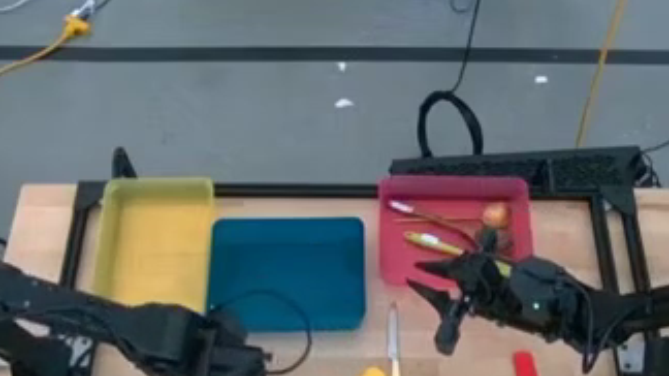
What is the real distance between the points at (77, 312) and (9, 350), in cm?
19.0
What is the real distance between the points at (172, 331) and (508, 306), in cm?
42.9
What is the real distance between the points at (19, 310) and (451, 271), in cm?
54.8
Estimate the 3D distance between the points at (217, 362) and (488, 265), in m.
0.358
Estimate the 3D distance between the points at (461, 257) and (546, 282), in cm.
14.7
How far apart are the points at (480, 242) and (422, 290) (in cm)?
10.3
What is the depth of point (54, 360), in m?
0.896
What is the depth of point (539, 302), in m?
0.790
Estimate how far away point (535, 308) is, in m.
0.807
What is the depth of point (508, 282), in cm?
87.6
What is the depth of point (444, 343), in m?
0.859
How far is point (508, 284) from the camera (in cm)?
87.3
